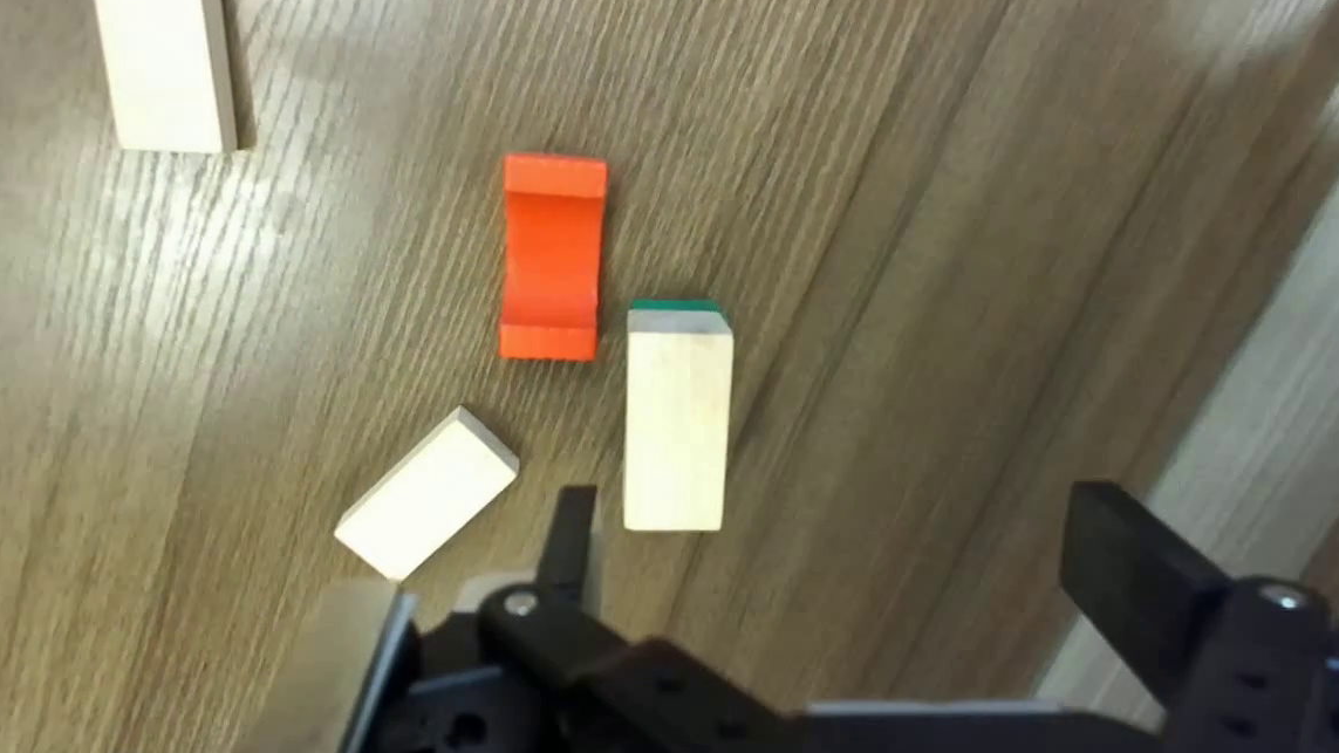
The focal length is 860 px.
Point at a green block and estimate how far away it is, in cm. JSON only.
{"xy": [677, 305], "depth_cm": 28.9}
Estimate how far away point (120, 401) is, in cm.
28.4
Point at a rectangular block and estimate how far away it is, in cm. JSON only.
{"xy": [677, 428], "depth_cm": 25.7}
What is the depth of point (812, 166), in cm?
28.6
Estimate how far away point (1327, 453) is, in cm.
34.4
